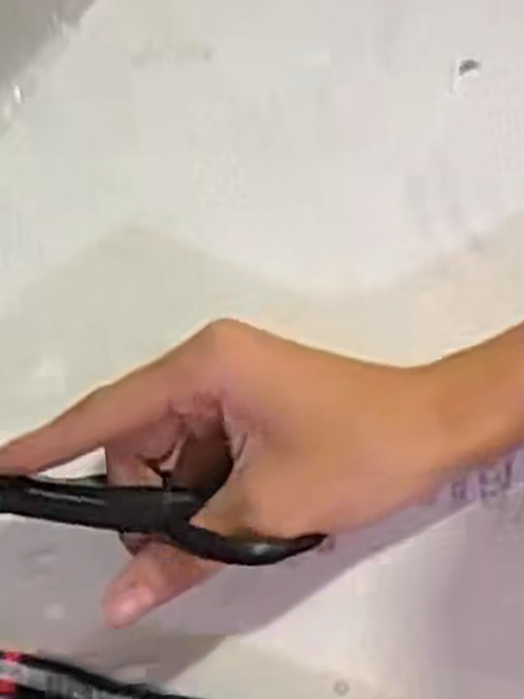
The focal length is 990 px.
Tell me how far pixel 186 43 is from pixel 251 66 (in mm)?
29

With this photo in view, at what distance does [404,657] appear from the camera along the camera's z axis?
1.113 feet

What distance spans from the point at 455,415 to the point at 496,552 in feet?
0.216

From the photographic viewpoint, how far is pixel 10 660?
1.156 ft

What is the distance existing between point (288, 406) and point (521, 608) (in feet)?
0.379

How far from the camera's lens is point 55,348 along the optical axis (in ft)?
1.308

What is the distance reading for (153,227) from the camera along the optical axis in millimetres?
407

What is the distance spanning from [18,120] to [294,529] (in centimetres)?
21.6

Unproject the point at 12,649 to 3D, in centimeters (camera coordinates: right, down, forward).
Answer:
(-8.8, 10.7, 35.9)

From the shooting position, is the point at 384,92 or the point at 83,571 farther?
the point at 384,92

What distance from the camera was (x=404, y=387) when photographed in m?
0.315

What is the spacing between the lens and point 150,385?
12.26 inches

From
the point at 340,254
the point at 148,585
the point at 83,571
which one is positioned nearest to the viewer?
the point at 148,585

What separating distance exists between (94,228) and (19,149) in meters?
0.045

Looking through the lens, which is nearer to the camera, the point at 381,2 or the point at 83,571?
the point at 83,571

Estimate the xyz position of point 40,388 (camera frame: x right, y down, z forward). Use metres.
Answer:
(-0.086, 0.015, 0.396)

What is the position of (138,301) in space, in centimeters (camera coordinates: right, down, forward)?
(-4.9, -1.9, 40.2)

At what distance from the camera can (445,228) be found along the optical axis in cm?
39.4

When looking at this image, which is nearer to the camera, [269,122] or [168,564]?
[168,564]

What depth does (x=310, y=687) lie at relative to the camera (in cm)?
33.9

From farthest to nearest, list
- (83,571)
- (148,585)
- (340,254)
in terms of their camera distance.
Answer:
(340,254), (83,571), (148,585)

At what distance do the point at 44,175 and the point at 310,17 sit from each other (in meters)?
0.131

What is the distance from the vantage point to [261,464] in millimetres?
307
